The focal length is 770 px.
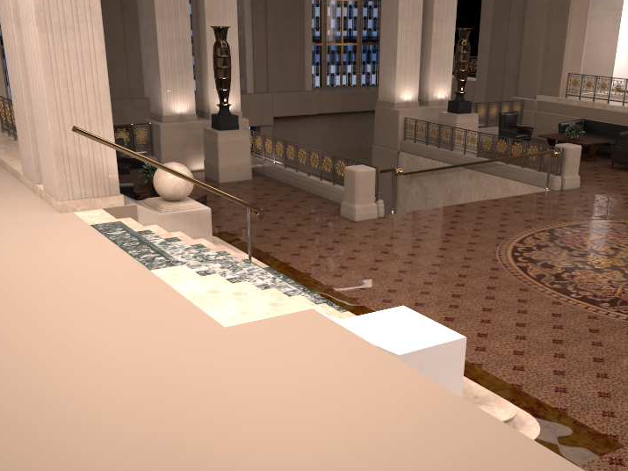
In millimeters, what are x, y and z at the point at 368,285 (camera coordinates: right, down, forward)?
(678, 617, 9629)

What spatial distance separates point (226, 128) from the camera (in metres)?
15.3

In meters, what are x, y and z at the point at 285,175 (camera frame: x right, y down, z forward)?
(-0.55, -1.14, 15.38)

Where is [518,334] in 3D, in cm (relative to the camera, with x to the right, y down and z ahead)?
(218, 104, 811)

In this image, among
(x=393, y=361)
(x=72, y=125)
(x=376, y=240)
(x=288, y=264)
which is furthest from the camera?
(x=376, y=240)

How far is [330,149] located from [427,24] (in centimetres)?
809

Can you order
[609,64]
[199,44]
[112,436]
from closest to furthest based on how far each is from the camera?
1. [112,436]
2. [199,44]
3. [609,64]

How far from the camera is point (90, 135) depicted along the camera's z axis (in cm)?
837

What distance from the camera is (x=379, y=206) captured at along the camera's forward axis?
12.9 metres

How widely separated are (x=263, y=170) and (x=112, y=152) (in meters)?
7.05

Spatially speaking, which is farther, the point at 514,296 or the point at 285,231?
the point at 285,231

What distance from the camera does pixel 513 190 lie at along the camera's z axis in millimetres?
15899

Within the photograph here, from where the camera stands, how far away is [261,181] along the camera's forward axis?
51.0 ft

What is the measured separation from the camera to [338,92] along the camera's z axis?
25765mm

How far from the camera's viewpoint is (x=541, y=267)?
10365mm

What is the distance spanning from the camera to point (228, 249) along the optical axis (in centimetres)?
1001

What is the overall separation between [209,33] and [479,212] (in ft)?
22.2

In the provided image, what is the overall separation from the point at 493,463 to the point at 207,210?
6.61m

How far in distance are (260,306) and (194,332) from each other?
1.02 m

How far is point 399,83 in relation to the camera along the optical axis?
19.0 meters

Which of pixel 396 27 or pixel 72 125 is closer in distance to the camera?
pixel 72 125

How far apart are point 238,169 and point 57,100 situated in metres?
6.83
